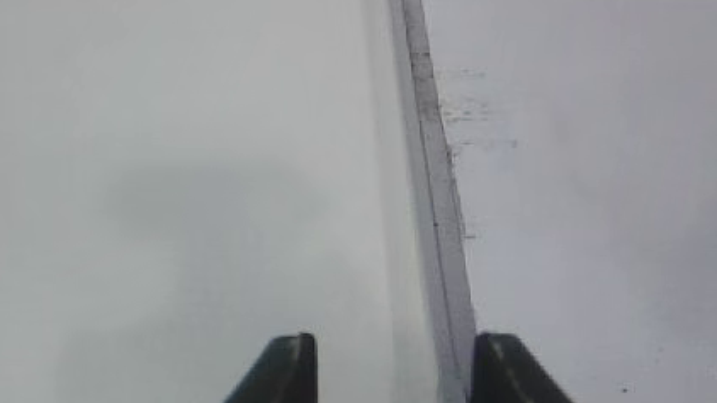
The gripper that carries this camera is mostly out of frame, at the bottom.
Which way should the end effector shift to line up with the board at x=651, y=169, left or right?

right

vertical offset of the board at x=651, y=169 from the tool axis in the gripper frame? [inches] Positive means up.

-2.5

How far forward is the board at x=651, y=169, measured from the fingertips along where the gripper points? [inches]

10.1

